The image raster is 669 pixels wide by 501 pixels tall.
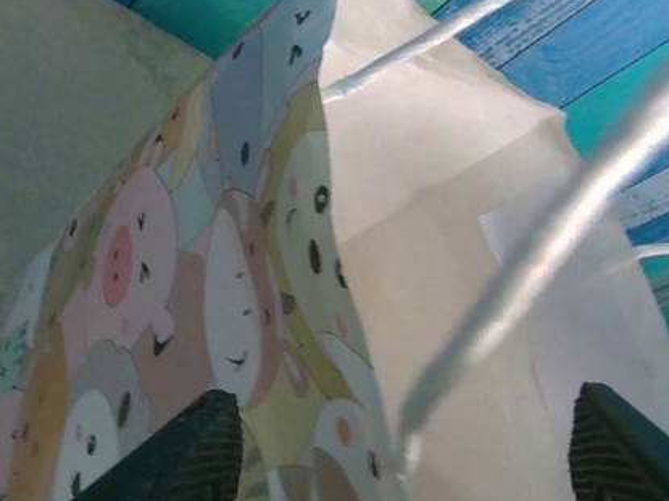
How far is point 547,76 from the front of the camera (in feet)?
1.922

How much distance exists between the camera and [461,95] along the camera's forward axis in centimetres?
22.1

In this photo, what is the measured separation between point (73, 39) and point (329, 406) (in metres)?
0.400

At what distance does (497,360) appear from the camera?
0.828 feet

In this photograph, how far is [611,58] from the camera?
569 mm

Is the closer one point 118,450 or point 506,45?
point 118,450

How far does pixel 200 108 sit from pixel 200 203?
33 millimetres

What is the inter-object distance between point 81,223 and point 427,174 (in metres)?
0.145

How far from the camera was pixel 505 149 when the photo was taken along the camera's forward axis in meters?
0.242

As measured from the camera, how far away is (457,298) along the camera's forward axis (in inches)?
10.61

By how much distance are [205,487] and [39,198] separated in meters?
0.332

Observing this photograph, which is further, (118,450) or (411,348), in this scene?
(411,348)

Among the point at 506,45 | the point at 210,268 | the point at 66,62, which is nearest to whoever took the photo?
the point at 210,268

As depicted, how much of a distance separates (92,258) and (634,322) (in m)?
0.193

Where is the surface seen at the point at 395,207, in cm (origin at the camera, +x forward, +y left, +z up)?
(28.7, -2.8, 2.0)

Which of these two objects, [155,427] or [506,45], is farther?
[506,45]

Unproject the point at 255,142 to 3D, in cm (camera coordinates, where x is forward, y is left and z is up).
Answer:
(15.5, 1.9, 2.6)

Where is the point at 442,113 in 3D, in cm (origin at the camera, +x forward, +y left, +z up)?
(23.2, -4.1, 5.2)

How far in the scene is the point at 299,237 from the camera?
13.0 centimetres

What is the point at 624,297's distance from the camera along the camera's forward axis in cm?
21.9

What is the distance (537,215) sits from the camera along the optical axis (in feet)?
0.787

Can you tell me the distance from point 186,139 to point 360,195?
0.103m

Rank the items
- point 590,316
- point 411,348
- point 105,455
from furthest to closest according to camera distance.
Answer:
point 411,348 > point 590,316 > point 105,455
